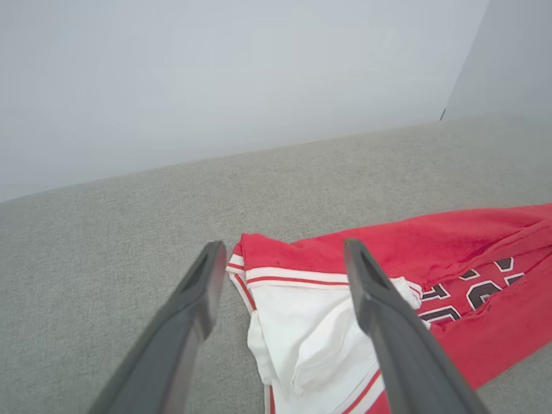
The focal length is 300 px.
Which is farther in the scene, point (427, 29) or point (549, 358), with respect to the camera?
point (427, 29)

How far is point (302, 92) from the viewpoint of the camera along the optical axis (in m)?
0.579

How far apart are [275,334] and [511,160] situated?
464 mm

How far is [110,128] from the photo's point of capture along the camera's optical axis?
504 mm

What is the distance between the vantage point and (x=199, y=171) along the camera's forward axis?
0.434m

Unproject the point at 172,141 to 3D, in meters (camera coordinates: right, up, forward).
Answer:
(-0.192, 0.122, 0.559)

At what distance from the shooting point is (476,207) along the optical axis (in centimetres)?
36.6

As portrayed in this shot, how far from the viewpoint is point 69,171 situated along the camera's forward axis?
532mm

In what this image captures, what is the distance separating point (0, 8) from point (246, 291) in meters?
0.462

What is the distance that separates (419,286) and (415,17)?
54.0 centimetres

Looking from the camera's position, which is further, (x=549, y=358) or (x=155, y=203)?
(x=155, y=203)

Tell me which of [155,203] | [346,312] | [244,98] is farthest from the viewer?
[244,98]

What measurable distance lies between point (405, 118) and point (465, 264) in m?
0.529

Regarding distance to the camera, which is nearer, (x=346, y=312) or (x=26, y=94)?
(x=346, y=312)

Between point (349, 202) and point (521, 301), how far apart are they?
7.93 inches

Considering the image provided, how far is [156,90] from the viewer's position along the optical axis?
1.600 ft

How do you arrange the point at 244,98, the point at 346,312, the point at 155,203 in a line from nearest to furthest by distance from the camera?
the point at 346,312
the point at 155,203
the point at 244,98

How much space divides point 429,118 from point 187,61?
0.616 meters

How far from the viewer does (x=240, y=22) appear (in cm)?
45.7

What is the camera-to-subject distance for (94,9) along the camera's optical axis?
1.276ft

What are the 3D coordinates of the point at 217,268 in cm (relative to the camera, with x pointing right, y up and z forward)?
(-1.8, -1.8, 9.1)

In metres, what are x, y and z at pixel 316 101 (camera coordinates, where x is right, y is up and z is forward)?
(0.084, 0.217, 0.604)

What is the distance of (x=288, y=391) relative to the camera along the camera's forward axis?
22.2 centimetres
